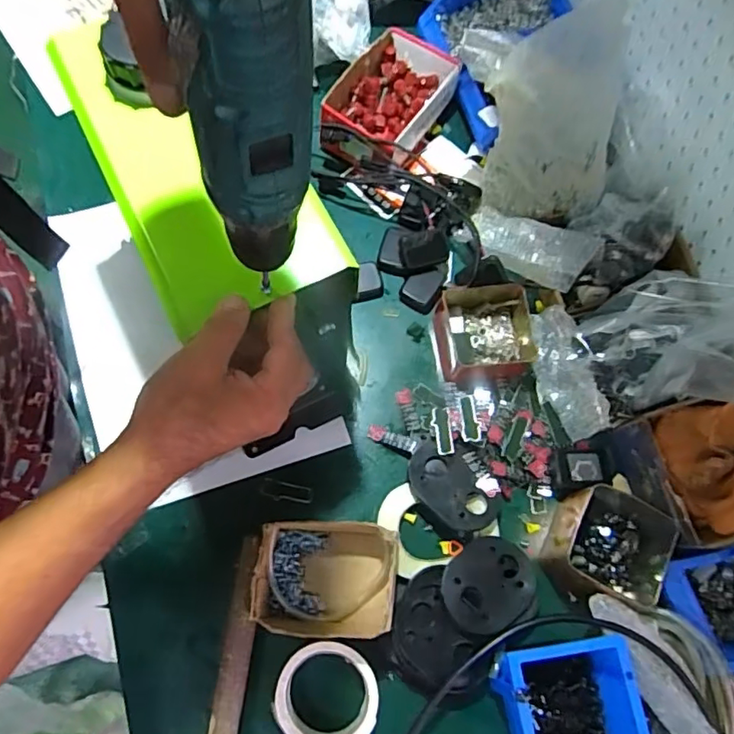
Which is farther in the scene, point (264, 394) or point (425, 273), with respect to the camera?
point (425, 273)

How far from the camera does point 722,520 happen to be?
0.561 meters

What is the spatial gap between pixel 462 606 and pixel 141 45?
0.520 meters

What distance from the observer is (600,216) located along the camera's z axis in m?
0.646

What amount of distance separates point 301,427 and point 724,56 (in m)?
0.589

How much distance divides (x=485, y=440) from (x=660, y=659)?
26.8 centimetres

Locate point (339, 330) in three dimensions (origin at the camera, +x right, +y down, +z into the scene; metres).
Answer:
(-0.032, -0.038, 0.658)

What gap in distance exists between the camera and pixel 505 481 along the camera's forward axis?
2.070ft

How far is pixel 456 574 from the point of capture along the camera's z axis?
1.846 ft

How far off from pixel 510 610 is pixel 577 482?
6.30 inches

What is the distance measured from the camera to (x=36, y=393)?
0.456 meters

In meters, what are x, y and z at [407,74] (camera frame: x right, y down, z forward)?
(0.053, -0.387, 0.796)

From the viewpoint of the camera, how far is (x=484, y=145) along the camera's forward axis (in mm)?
779

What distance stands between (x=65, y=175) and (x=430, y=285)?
49.1 centimetres

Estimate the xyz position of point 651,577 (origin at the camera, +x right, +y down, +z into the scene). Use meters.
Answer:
(0.300, 0.225, 0.598)

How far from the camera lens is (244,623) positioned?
21.01 inches

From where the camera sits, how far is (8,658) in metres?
0.307

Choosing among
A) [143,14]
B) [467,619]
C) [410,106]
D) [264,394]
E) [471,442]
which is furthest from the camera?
[410,106]

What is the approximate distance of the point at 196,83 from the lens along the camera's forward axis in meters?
0.205

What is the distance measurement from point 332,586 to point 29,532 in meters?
0.331

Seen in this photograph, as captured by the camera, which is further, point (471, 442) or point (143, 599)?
point (471, 442)

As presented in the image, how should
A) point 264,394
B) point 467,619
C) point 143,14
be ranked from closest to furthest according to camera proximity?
1. point 143,14
2. point 264,394
3. point 467,619
